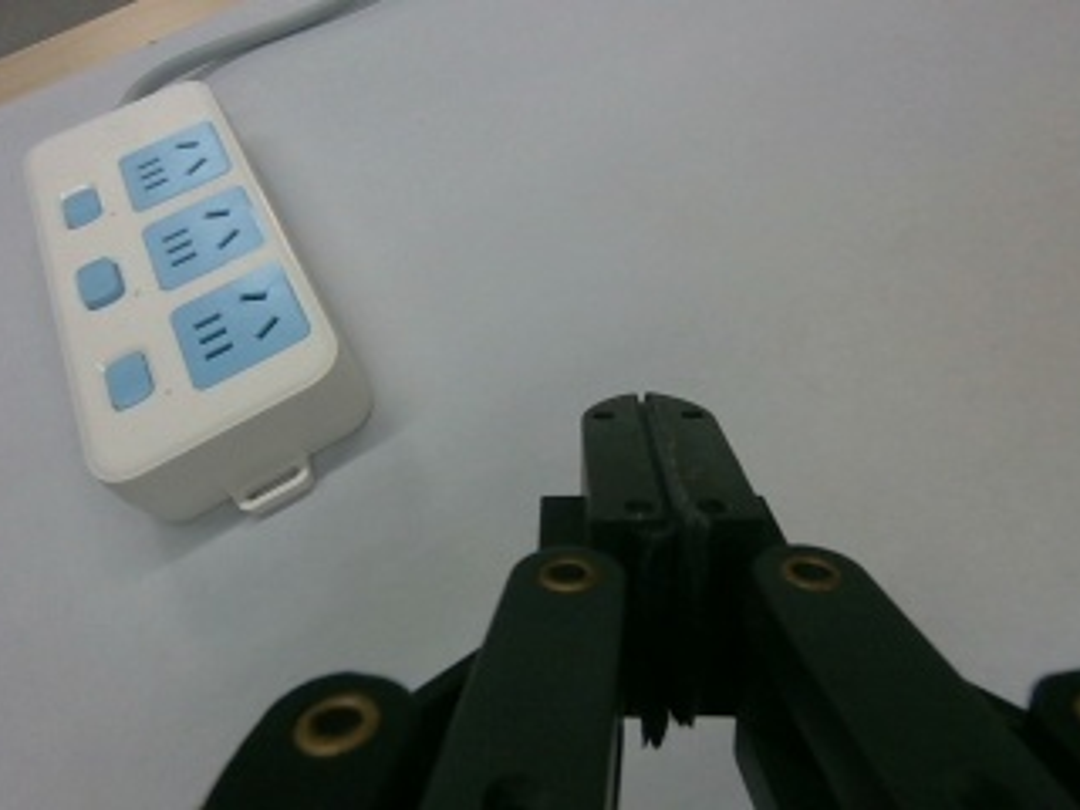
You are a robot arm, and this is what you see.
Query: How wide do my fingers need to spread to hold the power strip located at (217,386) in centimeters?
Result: 7.0 cm
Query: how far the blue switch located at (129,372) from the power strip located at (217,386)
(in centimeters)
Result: 2.9 cm
